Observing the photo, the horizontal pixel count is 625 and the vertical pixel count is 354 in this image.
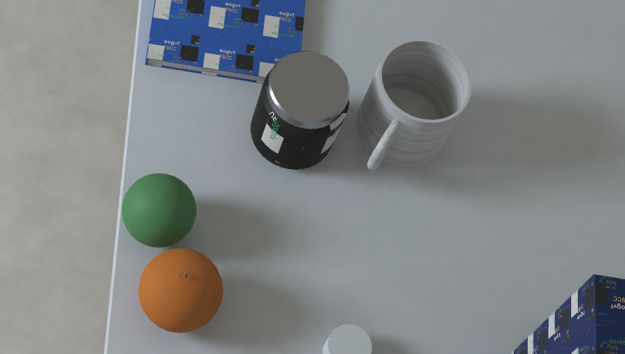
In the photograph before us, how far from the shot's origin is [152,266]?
1.143 m

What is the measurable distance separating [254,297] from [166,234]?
105mm

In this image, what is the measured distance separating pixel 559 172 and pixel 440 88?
0.489ft

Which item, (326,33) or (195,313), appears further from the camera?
(326,33)

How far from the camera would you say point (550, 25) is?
140.0cm

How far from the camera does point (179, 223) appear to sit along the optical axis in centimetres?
116.6

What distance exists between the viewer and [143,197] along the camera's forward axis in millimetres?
1161

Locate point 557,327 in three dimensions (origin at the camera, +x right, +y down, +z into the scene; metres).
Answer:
(0.206, 0.126, 1.117)

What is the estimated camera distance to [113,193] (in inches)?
79.80

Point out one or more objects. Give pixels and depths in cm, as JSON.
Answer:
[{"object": "ball", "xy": [158, 210], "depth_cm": 115.7}]

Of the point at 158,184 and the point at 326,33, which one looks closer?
the point at 158,184

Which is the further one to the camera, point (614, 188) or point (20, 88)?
point (20, 88)

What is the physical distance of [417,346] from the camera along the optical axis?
3.994 ft

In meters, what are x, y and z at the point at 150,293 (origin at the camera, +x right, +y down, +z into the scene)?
(-0.138, 0.099, 1.132)

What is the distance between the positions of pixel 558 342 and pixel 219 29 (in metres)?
0.455

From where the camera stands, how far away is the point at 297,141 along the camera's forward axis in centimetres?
121.1

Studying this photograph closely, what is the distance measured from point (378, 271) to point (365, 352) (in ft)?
0.303

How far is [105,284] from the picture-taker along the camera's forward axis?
1.963m
